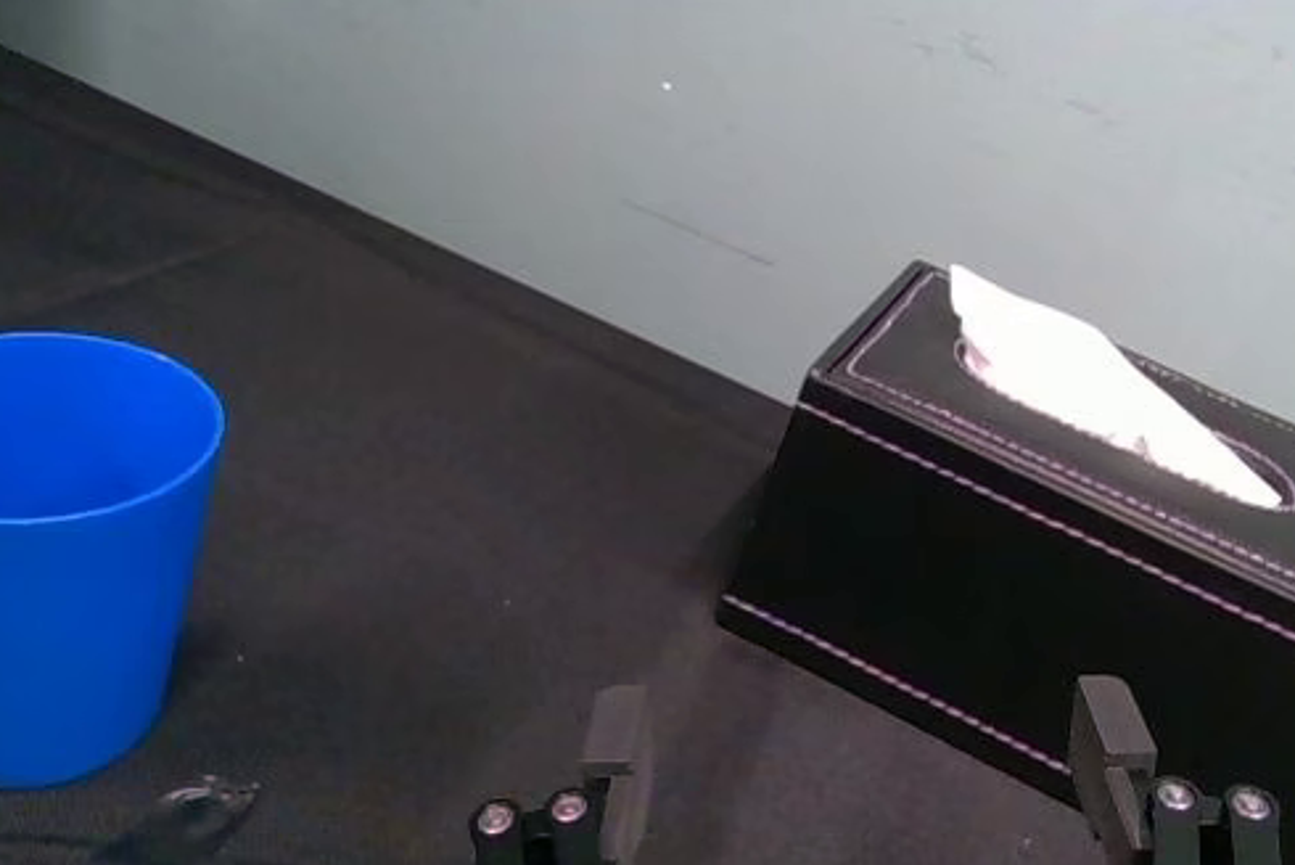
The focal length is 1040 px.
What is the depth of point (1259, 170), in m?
0.60
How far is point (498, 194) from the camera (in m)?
0.78
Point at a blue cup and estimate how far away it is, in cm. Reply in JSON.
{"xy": [77, 440], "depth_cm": 23.7}
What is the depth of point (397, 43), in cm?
76.0
